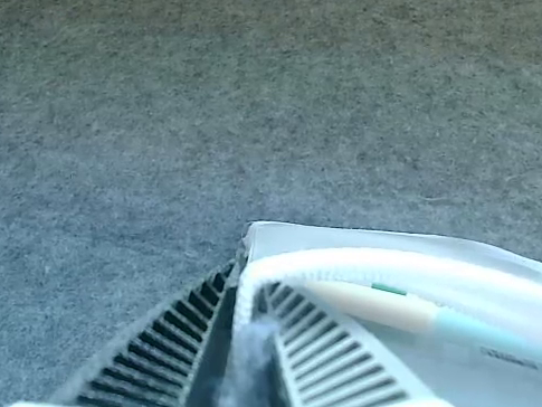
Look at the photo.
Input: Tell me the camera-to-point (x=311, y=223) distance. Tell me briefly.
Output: Looks like 11.7 in.
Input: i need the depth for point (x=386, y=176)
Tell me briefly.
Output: That's 12.2 in.
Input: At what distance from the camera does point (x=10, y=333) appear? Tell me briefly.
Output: Depth: 10.8 in.
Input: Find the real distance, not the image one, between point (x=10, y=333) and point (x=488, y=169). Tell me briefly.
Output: approx 11.4 in
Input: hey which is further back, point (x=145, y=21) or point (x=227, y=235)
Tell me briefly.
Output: I'd go with point (x=145, y=21).
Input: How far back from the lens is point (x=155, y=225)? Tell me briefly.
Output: 11.9 in, roughly.
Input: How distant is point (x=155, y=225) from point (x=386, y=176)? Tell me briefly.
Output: Approximately 5.6 in.
